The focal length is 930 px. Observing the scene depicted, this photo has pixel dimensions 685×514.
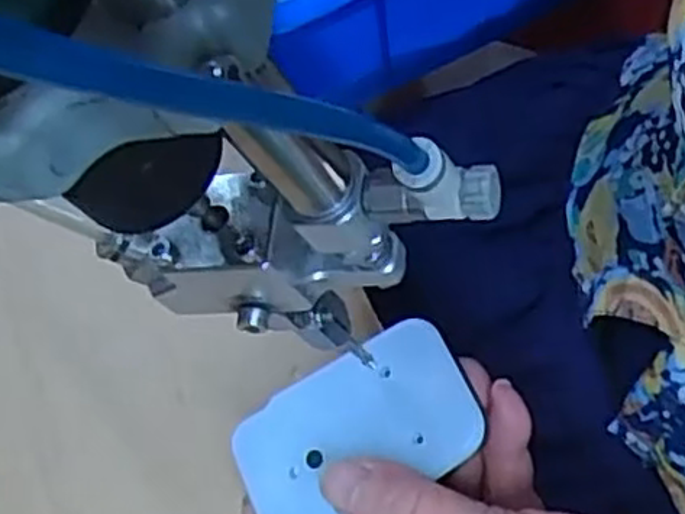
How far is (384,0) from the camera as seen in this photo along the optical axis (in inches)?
22.14

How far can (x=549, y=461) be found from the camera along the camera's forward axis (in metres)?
0.493

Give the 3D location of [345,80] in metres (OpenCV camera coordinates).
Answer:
(0.003, -0.122, 0.642)

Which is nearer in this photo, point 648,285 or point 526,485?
point 526,485

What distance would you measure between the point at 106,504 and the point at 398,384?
0.405 ft

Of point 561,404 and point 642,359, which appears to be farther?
point 561,404

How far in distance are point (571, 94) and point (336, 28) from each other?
0.146 metres

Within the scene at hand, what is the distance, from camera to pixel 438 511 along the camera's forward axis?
9.08 inches

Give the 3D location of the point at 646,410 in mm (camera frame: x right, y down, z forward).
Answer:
(123, 62, 373)

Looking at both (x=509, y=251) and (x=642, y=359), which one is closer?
(x=642, y=359)

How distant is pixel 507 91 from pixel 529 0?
0.099m

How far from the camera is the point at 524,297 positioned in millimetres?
502

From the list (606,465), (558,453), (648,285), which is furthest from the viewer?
(558,453)

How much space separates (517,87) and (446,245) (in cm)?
10.8

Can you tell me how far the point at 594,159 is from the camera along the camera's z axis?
0.427 metres

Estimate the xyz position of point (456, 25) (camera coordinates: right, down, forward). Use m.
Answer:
(0.078, -0.158, 0.630)

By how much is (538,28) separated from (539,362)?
28.7 centimetres

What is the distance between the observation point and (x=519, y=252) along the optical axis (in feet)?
1.693

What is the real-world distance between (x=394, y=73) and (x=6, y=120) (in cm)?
55.5

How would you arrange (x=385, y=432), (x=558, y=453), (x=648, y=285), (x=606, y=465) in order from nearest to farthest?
1. (x=385, y=432)
2. (x=648, y=285)
3. (x=606, y=465)
4. (x=558, y=453)

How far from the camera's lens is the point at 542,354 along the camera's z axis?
478 millimetres

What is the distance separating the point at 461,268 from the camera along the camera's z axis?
55.3 centimetres

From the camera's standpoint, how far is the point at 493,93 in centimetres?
58.8
